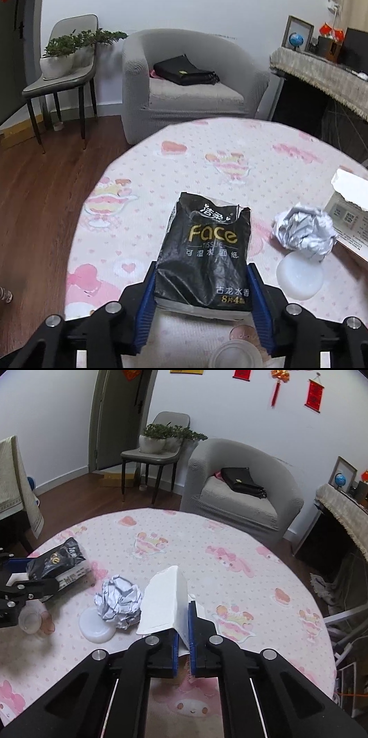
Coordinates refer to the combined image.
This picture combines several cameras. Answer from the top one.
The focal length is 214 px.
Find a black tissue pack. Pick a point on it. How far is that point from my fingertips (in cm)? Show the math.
Where the fingertips would meet: at (202, 269), depth ≈ 13.1 cm
Black tissue pack: at (206, 247), depth ≈ 11.5 cm
Ahead = object depth − fingertip depth = 11.5 − 13.1 = -1.6 cm
Right of the fingertips ≈ 0.2 cm
Down from the fingertips ≈ -1.6 cm
Straight-line distance = √(ahead² + right² + down²) = √((-1.6)² + 0.2² + (-1.6)²) = 2.3 cm
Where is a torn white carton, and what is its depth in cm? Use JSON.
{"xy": [362, 223], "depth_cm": 14.9}
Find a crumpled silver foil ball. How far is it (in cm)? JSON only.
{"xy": [305, 231], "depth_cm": 14.1}
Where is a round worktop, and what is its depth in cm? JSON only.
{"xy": [170, 178], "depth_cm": 20.6}
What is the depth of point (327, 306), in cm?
13.7
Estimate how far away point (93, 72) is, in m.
0.933
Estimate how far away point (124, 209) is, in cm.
17.1
